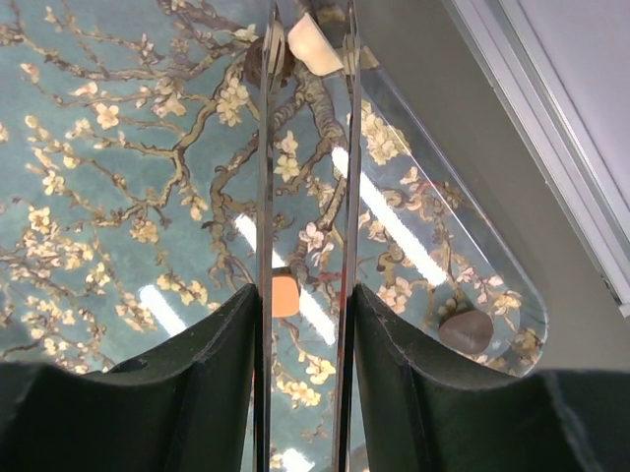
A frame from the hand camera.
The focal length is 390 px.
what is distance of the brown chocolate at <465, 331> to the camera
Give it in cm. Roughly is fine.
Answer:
That's 24 cm.
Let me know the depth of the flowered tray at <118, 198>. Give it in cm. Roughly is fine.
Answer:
About 24 cm.
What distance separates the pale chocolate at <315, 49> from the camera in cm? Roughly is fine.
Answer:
It's about 21 cm away.
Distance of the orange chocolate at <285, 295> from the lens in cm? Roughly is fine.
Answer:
The camera is 25 cm from the orange chocolate at <285, 295>.
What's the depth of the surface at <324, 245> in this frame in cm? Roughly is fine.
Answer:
I'd say 25 cm.
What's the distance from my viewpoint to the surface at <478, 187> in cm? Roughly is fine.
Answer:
Depth: 24 cm.
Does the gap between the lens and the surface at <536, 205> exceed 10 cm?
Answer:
Yes.
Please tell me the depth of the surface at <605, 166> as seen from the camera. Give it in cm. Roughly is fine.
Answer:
About 25 cm from the camera.
